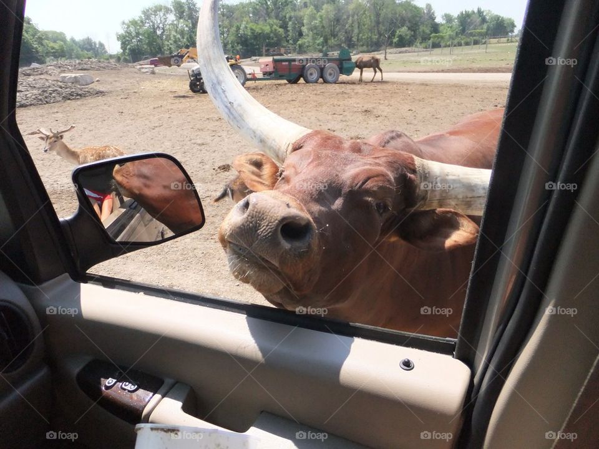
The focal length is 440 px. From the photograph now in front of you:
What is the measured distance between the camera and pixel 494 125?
14.8ft

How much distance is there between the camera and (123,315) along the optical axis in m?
1.69

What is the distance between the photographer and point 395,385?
1.28 m

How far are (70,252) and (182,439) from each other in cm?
106

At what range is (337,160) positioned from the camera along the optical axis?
2479 mm

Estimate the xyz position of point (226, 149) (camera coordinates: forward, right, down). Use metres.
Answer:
(9.77, -1.63, -1.67)

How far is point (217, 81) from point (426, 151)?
1.67 m

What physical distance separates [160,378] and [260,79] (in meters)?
21.4

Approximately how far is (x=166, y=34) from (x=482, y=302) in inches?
1769

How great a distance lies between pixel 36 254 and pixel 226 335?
35.5 inches

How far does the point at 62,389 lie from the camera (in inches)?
72.1

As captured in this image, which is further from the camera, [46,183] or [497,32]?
[497,32]

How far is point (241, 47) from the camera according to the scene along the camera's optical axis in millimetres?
33469

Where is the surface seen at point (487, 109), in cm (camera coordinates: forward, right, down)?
(1279, 548, -335)

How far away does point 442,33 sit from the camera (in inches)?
1391

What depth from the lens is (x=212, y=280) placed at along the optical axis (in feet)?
15.3

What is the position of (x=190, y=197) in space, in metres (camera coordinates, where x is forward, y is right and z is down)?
(2.42, -0.60, -0.15)

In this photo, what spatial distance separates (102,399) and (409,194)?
1.89 metres

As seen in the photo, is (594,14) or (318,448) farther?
(318,448)

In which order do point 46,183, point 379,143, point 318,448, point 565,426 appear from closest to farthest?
point 565,426, point 318,448, point 379,143, point 46,183

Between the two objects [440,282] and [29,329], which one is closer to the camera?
[29,329]

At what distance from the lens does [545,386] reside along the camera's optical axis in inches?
41.6

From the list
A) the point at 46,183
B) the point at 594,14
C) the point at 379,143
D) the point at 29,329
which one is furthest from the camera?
the point at 46,183
